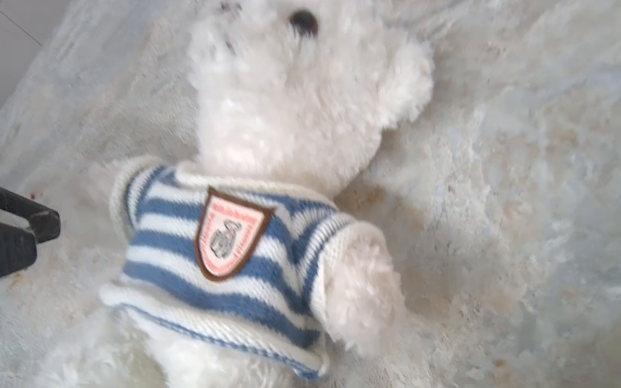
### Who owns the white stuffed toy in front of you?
I can't tell from the photo who owns it.

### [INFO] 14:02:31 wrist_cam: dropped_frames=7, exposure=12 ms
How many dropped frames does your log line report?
The log line reports 7 dropped frames.

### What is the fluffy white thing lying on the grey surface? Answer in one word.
Teddy

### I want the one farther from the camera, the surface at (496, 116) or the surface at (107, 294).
The surface at (496, 116)

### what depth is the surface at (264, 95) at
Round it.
0.18 m

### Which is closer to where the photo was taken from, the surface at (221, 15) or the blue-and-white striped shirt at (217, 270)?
The blue-and-white striped shirt at (217, 270)

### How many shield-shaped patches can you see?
Just one.

